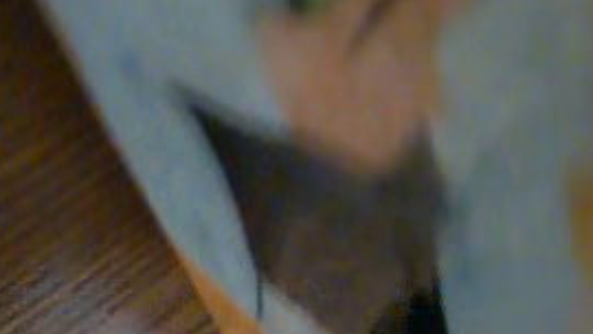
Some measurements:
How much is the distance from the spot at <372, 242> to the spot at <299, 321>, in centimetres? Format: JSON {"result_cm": 1.8}
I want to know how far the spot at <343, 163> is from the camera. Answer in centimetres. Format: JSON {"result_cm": 7.9}
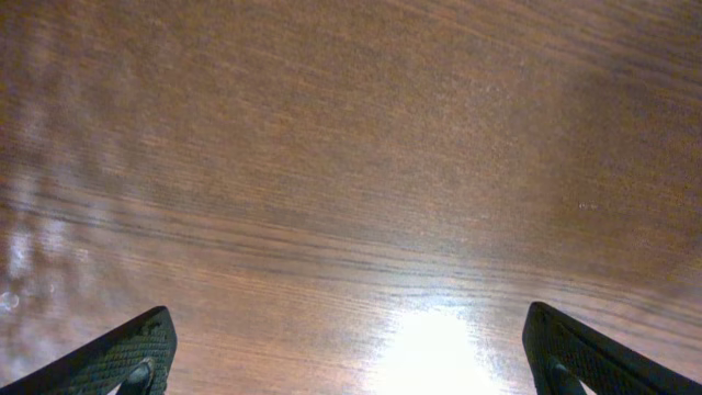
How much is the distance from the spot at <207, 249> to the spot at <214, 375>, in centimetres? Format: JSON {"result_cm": 9.2}
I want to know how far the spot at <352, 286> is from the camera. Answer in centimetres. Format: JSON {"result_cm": 23.6}
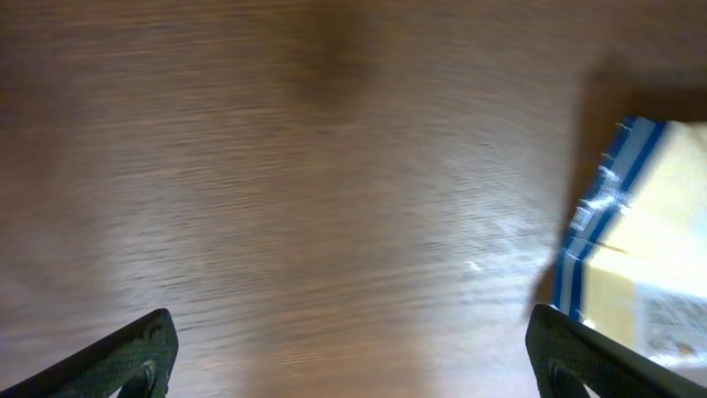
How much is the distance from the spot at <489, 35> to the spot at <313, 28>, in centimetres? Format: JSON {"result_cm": 5.7}
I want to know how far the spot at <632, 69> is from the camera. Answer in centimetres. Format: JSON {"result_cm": 12.6}
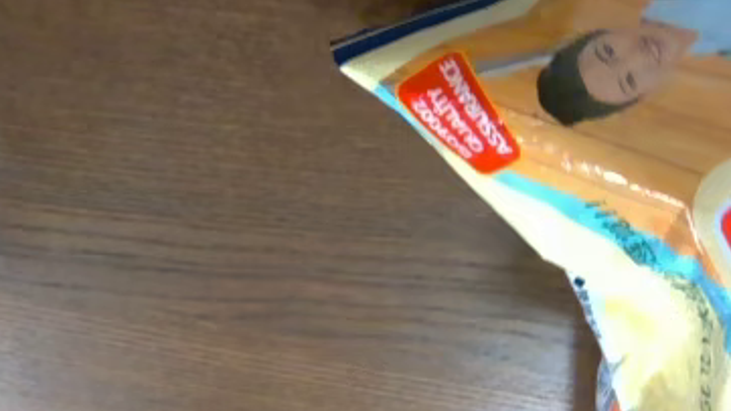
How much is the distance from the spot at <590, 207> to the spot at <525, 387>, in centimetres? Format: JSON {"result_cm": 9.6}
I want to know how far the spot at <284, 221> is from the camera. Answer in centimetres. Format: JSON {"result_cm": 19.9}
